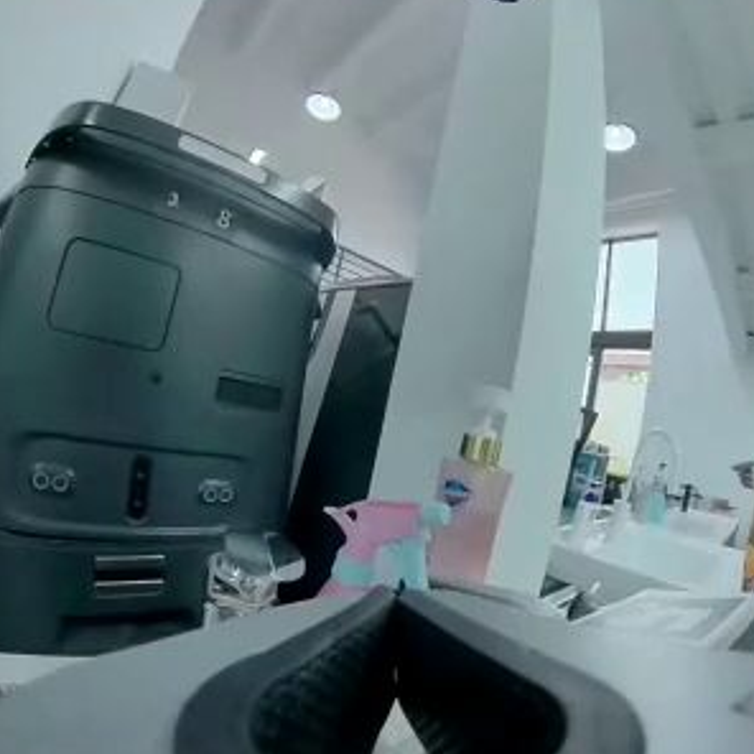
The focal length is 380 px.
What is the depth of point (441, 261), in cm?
59.0
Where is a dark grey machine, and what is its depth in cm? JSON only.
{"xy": [136, 352], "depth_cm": 45.5}
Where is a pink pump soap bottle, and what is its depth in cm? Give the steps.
Pixel: (475, 487)
Opposite edges: (438, 479), (509, 491)
Apparent size = √((509 − 438)² + (491 − 479)²) = 72 px
True size ≈ 6.5 cm
Distance = focal length × true size ÷ apparent size = 380 × 6.5 ÷ 72 = 34.3 cm
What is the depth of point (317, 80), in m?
4.317
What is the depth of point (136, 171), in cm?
41.7
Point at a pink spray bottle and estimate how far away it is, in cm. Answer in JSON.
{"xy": [385, 536], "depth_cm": 24.0}
